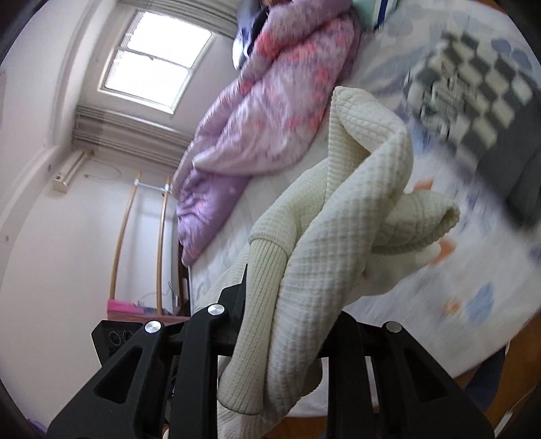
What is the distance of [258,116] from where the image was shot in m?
0.74

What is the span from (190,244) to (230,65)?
2.47 m

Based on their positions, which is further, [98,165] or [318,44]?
[98,165]

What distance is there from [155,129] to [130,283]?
2.15 m

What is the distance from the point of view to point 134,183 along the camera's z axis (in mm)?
2744

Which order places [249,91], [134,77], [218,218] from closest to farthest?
[249,91], [218,218], [134,77]

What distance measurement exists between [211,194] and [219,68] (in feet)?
7.46

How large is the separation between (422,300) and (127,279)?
2344 millimetres

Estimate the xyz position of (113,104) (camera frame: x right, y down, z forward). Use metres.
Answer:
(-2.322, -1.703, 2.038)

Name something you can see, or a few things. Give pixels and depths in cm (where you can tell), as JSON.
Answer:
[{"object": "sweater", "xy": [345, 229]}, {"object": "checkered dark garment", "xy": [480, 88]}, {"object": "pink-purple quilt", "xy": [257, 111], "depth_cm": 73.4}, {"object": "window", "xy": [152, 63]}]

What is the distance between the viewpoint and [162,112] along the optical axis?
245.1 centimetres

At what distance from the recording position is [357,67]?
1.739 ft

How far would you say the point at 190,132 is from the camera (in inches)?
110.11

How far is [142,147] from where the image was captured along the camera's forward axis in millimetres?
2623

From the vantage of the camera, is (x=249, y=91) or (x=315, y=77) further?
(x=249, y=91)

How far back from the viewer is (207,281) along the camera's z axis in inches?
43.35

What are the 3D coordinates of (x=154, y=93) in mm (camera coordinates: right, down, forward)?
(-1696, -1842, 2267)

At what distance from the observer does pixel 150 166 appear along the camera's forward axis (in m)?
2.89
